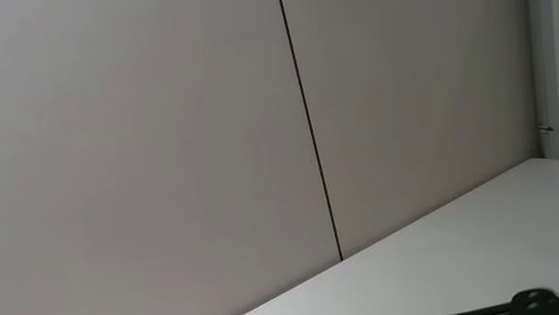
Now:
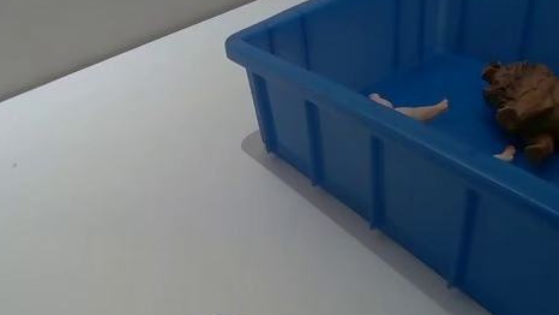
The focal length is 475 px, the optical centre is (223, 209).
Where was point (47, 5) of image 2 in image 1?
out of view
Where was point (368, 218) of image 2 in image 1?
out of view
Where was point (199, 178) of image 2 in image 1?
out of view
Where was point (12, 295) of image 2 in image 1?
out of view
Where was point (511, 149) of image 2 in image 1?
out of view
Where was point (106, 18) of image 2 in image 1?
out of view
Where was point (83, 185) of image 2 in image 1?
out of view
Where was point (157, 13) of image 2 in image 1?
out of view
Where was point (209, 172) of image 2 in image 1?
out of view
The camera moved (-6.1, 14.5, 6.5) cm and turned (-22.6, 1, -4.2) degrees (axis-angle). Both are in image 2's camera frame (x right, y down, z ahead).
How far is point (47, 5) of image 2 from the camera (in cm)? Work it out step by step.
Same point in image 1: out of view, so can't triangulate
Estimated depth ~ 42.6 cm
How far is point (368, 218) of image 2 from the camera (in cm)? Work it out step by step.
Same point in image 1: out of view, so can't triangulate
Estimated depth ~ 23.7 cm
